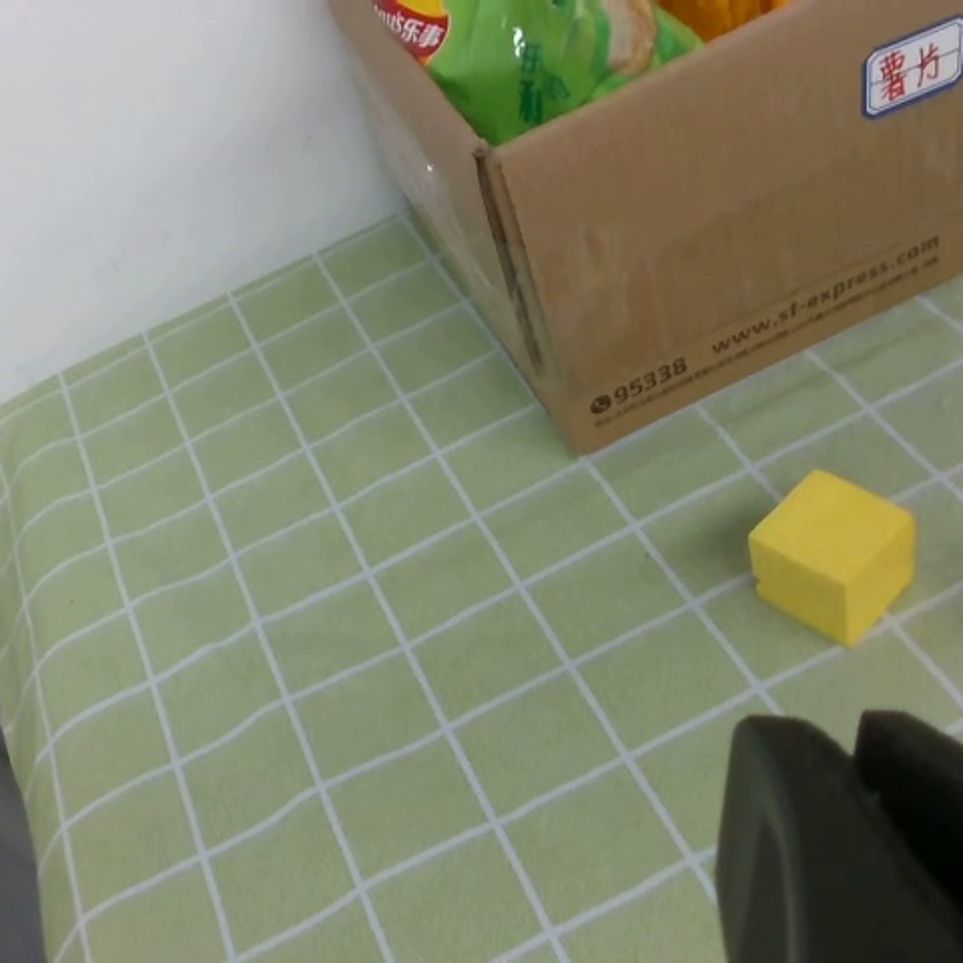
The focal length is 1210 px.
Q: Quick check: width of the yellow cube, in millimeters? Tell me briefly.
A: Just about 49 mm.
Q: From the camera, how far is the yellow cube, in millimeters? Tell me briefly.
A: Approximately 387 mm.
